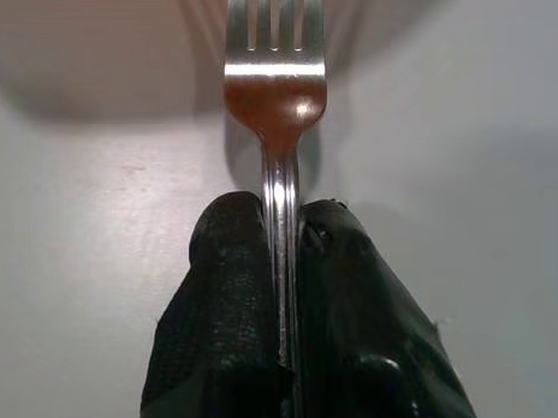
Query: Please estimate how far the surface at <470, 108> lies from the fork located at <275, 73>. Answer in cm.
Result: 5.4 cm
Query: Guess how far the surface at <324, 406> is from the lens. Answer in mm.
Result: 65 mm
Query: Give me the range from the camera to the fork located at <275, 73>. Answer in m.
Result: 0.115 m
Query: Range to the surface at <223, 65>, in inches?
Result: 5.0 in
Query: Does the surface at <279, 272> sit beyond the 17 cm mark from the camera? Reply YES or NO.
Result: NO
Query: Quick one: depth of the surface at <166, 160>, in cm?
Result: 11.4 cm
